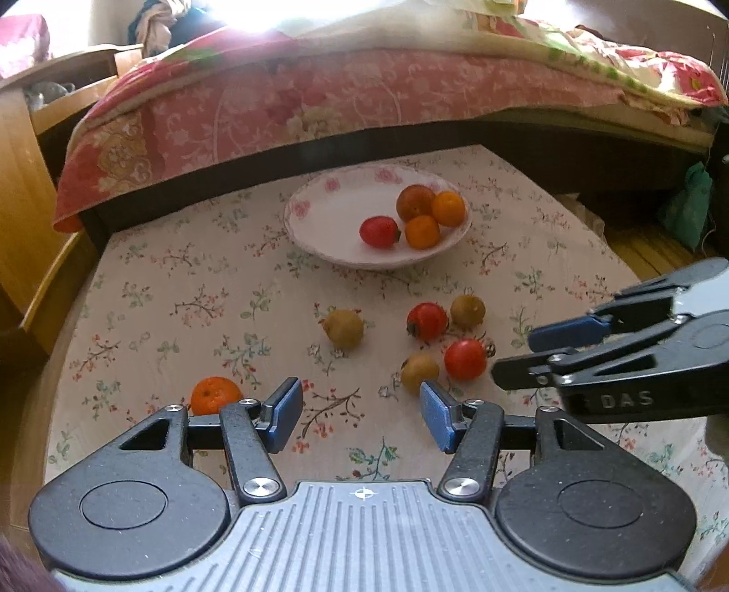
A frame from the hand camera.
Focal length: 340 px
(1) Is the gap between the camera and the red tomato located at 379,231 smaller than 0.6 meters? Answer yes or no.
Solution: yes
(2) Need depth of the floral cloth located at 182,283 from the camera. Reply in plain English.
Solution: Looks like 0.303 meters.
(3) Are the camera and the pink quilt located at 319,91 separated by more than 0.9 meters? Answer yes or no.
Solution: no
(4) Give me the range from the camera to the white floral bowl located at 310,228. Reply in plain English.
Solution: It's about 0.328 meters away.
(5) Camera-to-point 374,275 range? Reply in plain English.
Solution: Depth: 0.302 meters.
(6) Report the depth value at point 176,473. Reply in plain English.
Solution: About 0.058 meters.
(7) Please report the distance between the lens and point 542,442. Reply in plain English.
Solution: I'd say 0.072 meters.
